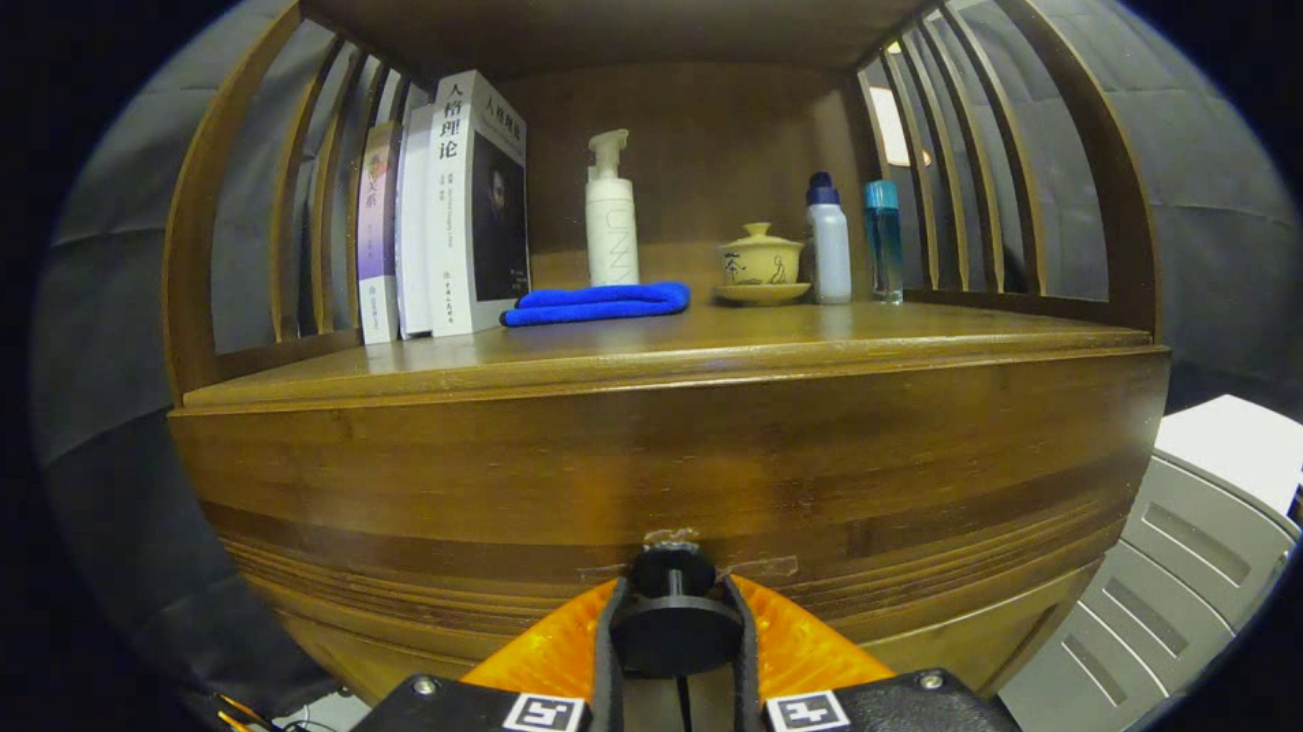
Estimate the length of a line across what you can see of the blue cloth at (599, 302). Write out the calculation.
Actual span ≈ 13.6 cm
Edge pixels: (514, 309), (689, 295)
Span in the image = √((689 - 514)² + (309 - 295)²) = 176 px
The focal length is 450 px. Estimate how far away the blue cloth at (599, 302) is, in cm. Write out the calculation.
Distance = focal length × actual span / span in the image = 450 × 13.6 / 176 = 34.8 cm
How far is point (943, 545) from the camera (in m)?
0.145
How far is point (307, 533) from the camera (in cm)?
14.0
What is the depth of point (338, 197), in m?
0.260
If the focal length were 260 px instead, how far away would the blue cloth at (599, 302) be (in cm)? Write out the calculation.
Distance = focal length × actual span / span in the image = 260 × 13.6 / 176 = 20.1 cm
